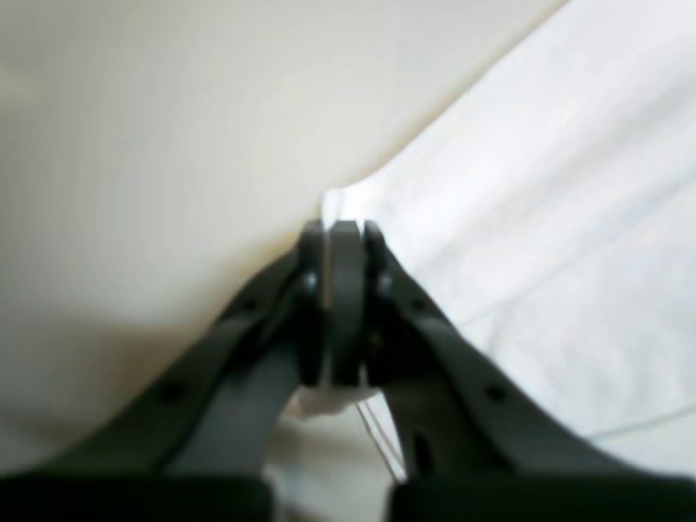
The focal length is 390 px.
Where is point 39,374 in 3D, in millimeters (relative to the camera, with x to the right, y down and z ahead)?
(-228, 84, 283)

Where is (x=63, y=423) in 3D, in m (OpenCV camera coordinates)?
(-0.212, 0.121, 0.284)

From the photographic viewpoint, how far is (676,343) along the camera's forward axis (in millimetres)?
157

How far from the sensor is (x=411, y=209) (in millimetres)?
178

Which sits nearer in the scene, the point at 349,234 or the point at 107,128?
the point at 349,234

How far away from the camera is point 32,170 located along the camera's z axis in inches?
9.84

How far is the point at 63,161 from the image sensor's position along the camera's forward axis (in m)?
0.24

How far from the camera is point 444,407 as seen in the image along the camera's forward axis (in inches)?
2.66

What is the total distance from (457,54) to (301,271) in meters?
0.13

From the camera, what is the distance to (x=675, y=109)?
5.63 inches

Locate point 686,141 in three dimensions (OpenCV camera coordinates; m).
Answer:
(0.122, -0.043, 0.143)

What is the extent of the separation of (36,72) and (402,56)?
0.725 ft

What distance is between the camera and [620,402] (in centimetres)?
16.8

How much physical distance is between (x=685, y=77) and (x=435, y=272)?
0.370 feet

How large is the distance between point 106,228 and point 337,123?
0.536 feet

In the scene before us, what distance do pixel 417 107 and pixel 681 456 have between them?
7.24 inches

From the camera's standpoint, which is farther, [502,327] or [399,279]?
[502,327]

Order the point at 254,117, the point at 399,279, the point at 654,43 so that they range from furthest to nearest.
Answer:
the point at 254,117, the point at 654,43, the point at 399,279

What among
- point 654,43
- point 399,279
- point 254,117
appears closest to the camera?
point 399,279

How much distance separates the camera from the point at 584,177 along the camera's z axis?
0.515ft

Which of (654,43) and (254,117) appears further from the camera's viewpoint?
(254,117)

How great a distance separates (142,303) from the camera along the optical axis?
24.6cm

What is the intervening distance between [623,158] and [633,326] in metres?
0.07
